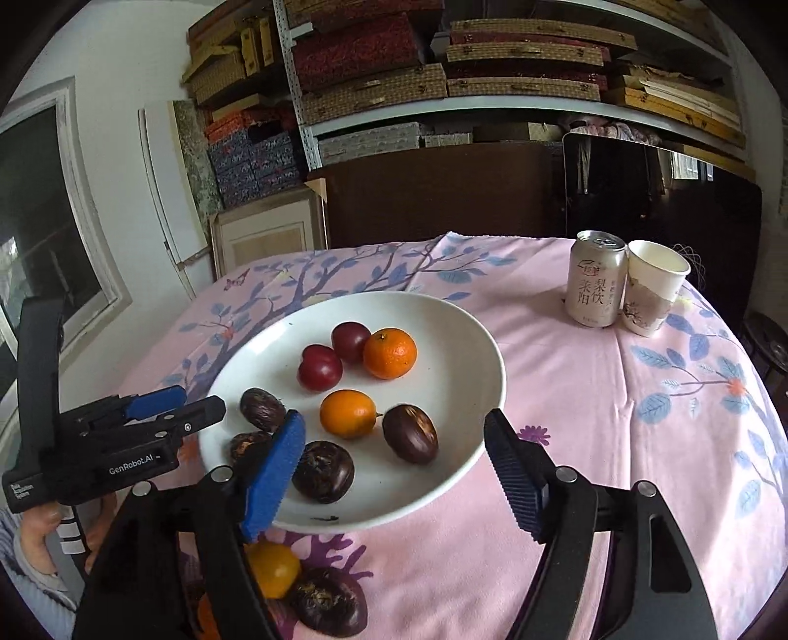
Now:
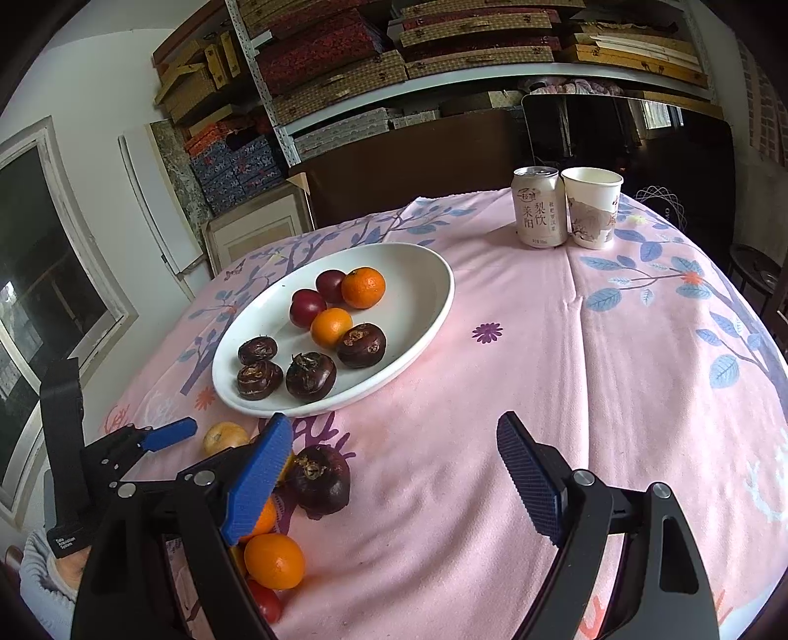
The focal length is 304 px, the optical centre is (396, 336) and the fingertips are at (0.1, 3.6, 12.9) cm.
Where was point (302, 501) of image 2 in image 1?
[313, 627]
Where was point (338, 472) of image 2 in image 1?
[354, 601]
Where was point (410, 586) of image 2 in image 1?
out of view
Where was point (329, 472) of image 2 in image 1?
[345, 602]
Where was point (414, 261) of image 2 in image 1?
[451, 326]
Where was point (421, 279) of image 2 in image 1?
[460, 354]
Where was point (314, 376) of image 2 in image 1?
[329, 480]
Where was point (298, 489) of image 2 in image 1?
[308, 614]
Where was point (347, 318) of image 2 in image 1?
[371, 405]
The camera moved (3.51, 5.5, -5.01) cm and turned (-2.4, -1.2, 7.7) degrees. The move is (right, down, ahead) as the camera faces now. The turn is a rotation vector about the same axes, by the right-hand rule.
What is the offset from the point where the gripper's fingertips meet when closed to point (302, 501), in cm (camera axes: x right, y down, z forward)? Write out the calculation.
Same point in image 1: (313, 627)
Lens distortion: too large to triangulate
Estimated depth ≈ 15.7 cm
Right of the camera ≈ -5.6 cm
Down from the camera ≈ 10.0 cm
Offset = (right, down, depth) - fingertips = (-5.6, 10.0, 15.7) - (0.1, 3.6, 12.9) = (-5.7, 6.4, 2.8) cm
Between the fingers? no
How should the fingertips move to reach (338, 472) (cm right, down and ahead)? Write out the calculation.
Same point in image 1: (354, 601)
Lens distortion: too large to triangulate
Estimated depth ≈ 16.9 cm
Right of the camera ≈ -3.5 cm
Down from the camera ≈ 8.3 cm
Offset = (right, down, depth) - fingertips = (-3.5, 8.3, 16.9) - (0.1, 3.6, 12.9) = (-3.6, 4.7, 4.0) cm
Between the fingers? no
